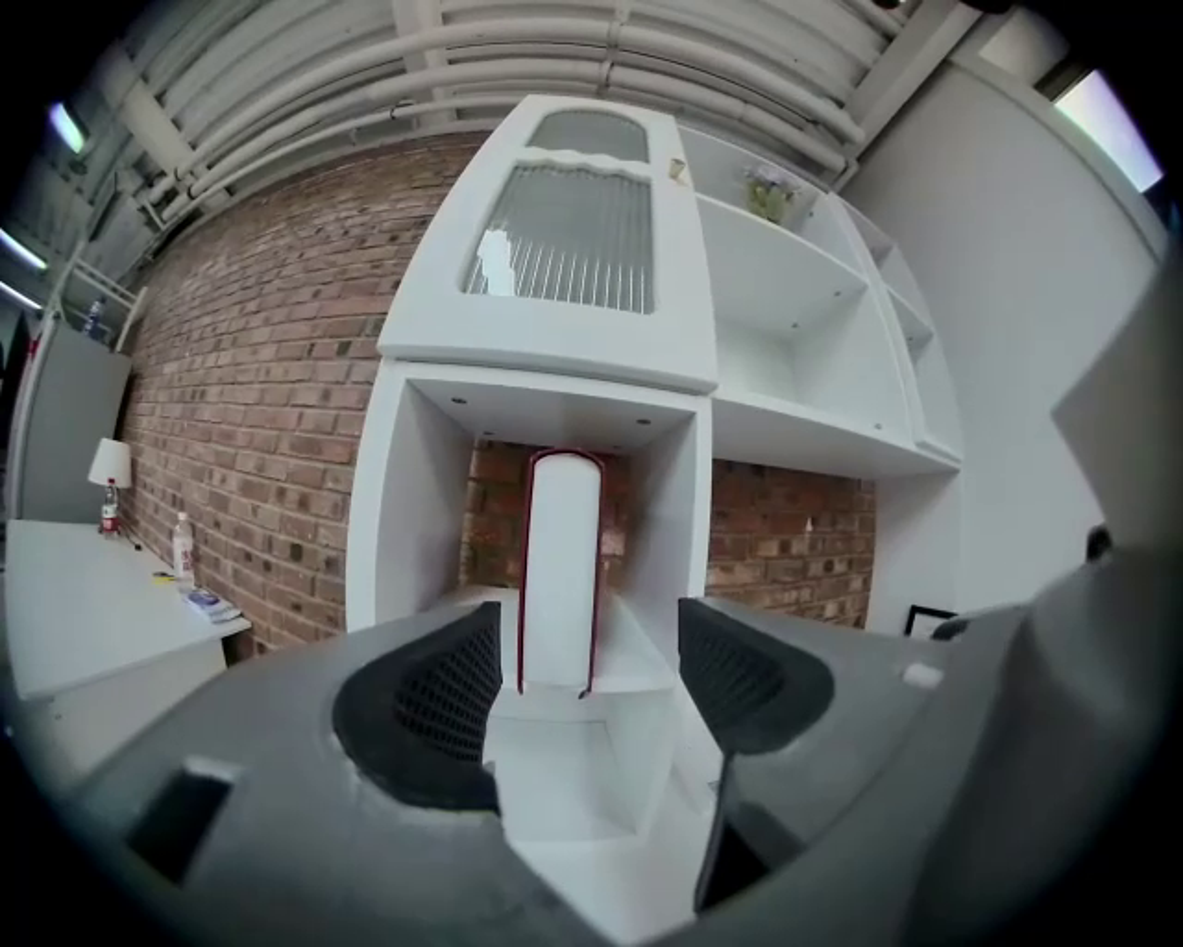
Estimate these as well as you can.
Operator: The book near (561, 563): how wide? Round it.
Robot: About 5 centimeters.
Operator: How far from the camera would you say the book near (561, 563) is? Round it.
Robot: About 18 centimeters.
